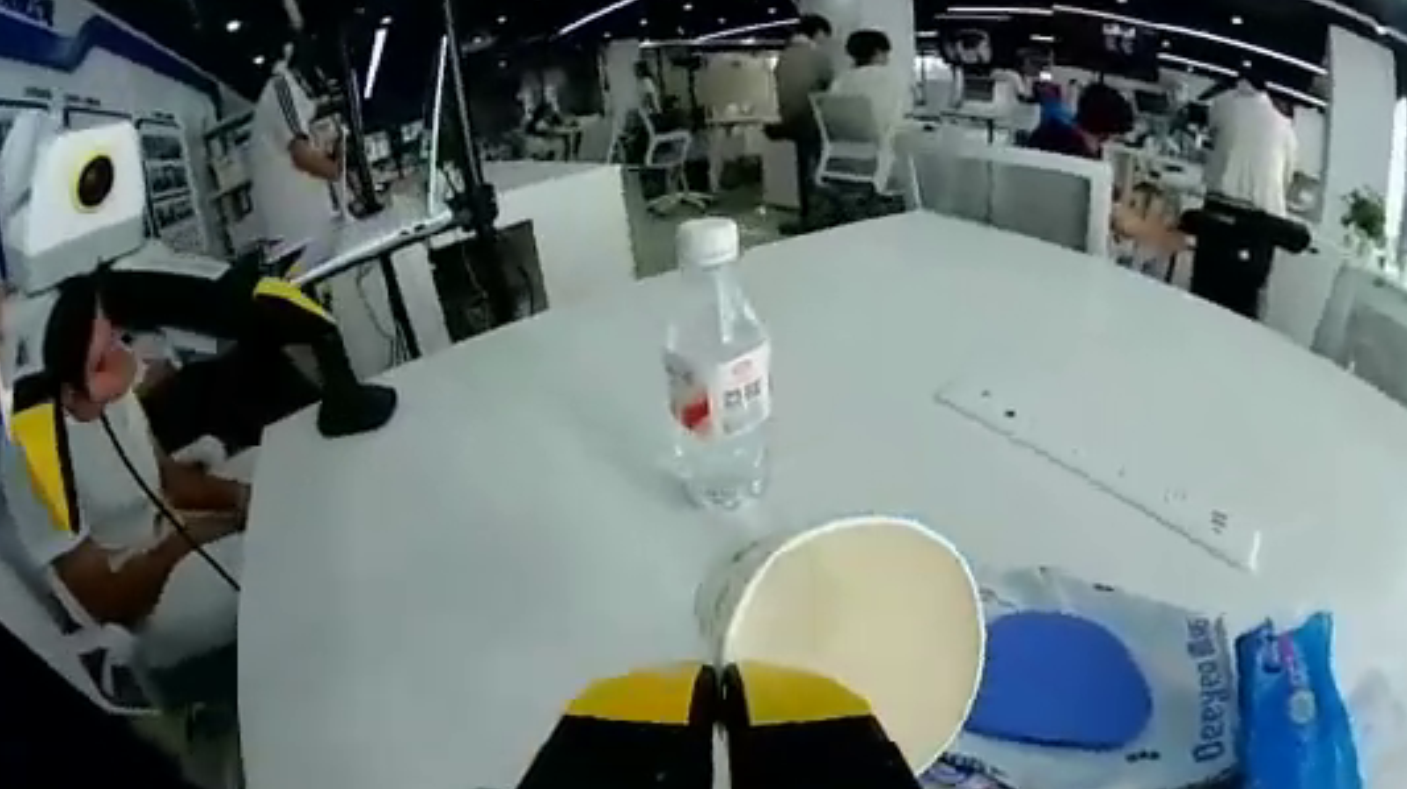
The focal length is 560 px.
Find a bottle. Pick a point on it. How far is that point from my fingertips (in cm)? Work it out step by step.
Where the fingertips would meet: at (752, 644), depth ~ 12.8 cm
Bottle: at (719, 399), depth ~ 30.6 cm
Ahead = object depth - fingertip depth = 30.6 - 12.8 = 17.8 cm
Right of the fingertips ~ -0.4 cm
Down from the fingertips ~ -6.4 cm
Distance = sqrt(ahead**2 + right**2 + down**2) = sqrt(17.8**2 + (-0.4)**2 + (-6.4)**2) = 18.9 cm
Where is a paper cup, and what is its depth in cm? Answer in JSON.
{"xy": [861, 616], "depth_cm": 13.4}
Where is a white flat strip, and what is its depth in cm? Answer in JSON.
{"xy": [1102, 476], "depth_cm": 35.0}
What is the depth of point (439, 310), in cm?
192.8
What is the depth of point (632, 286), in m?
0.756
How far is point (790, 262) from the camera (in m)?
0.795
